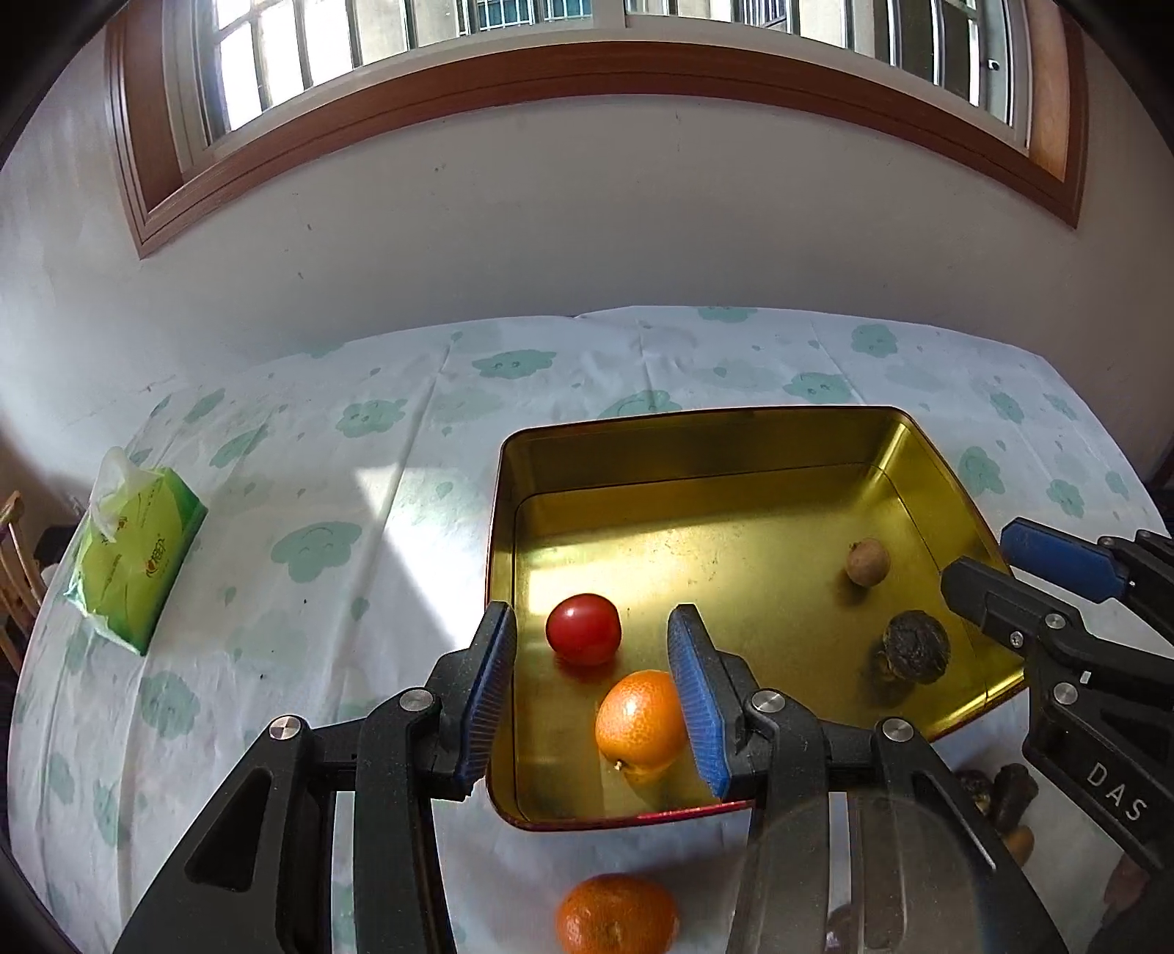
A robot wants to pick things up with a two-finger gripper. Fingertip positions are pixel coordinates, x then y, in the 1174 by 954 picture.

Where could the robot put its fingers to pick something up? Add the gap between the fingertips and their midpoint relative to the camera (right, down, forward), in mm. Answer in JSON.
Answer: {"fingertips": [[875, 608], [936, 705]], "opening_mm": 60, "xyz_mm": [150, 76, 166]}

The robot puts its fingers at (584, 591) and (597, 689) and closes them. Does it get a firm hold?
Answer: Yes

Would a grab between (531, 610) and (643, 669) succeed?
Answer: No

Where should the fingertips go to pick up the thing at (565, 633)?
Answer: [[580, 578], [590, 707]]

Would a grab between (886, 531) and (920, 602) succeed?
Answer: No

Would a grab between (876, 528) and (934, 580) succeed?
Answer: No

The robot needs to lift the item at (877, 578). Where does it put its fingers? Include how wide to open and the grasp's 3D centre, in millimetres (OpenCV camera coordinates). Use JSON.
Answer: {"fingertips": [[828, 546], [893, 600]], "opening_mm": 46, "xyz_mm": [140, 39, 202]}

